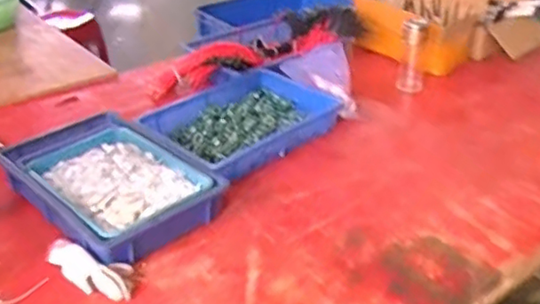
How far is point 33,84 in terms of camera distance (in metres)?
2.021

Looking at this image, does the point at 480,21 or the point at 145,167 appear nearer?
the point at 145,167

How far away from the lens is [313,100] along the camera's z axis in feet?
5.189

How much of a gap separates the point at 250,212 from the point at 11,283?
0.461 m

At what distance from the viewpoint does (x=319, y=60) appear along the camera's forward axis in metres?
1.561

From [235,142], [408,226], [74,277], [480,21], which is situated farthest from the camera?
[480,21]

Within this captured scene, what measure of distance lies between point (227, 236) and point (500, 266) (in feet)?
1.612

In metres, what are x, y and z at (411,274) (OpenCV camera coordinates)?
(0.248, 0.214, 1.120)

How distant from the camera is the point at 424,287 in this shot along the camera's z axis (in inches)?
42.85

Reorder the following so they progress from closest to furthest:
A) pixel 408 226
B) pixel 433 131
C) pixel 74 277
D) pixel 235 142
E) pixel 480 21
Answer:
pixel 74 277 < pixel 408 226 < pixel 235 142 < pixel 433 131 < pixel 480 21

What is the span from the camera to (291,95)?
1594 millimetres

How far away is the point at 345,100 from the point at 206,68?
1.240 ft

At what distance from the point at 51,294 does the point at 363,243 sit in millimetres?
568

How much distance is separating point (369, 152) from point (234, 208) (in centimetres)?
38.8

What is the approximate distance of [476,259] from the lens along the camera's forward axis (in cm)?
114.9

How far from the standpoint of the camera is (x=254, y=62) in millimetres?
1676

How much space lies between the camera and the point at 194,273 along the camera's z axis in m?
1.100

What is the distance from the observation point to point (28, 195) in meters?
1.244

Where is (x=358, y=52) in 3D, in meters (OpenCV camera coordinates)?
(0.269, -0.305, 1.908)

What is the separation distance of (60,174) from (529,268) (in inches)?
35.62

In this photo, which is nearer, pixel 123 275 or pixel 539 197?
pixel 123 275

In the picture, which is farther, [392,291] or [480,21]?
[480,21]

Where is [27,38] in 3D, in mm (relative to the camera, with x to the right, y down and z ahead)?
(-839, -392, 2116)
